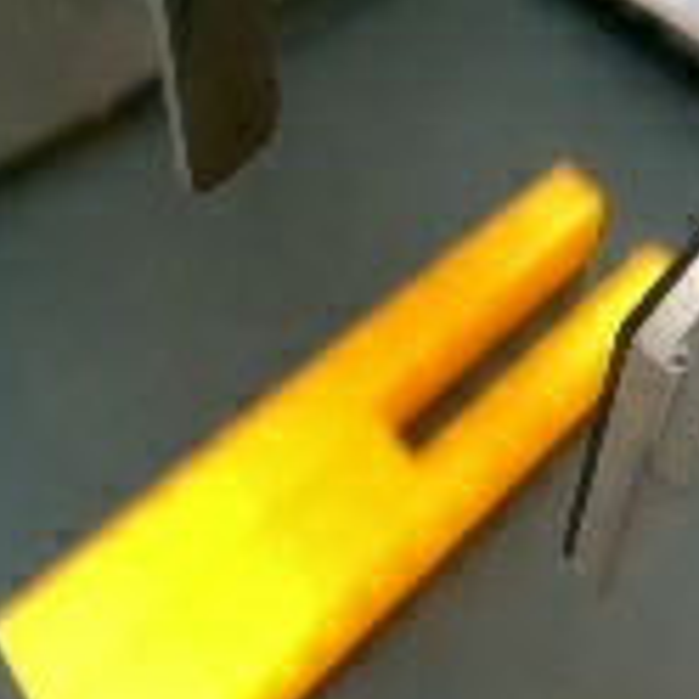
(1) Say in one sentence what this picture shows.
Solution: The picture shows a blurry close-up of a yellow-orange, fork-shaped piece on a dark grey surface, with gripper fingers at the top and right.
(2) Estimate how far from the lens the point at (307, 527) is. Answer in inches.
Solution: 6.3
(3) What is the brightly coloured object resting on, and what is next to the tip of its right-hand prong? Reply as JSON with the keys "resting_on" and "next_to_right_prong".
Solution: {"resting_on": "dark grey surface", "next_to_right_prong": "grey gripper finger with a dark edge"}
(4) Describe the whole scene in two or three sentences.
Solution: A bright yellow-orange piece with two parallel prongs lies diagonally on a dark grey surface. A dark, blade-like gripper finger reaches in from the top, and a grey, dark-edged finger comes in from the right, close to the tip of one prong. The image is blurry, with parts of other pale objects in the upper corners.
